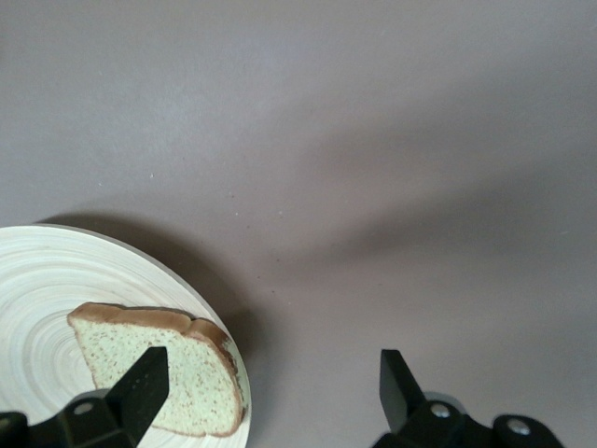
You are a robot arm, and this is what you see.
Starting from the current fingertip position, how should the arm move in the gripper frame to reach the bread seen at (203,403)? Answer in cm.
Answer:
Left 6.5 centimeters; down 9.3 centimeters; forward 10.9 centimeters
Starting from the current fingertip position, how should the arm move in the gripper frame to reach the plate seen at (57,268)? Answer in cm.
Answer:
Left 17.3 centimeters; up 1.5 centimeters; forward 11.1 centimeters
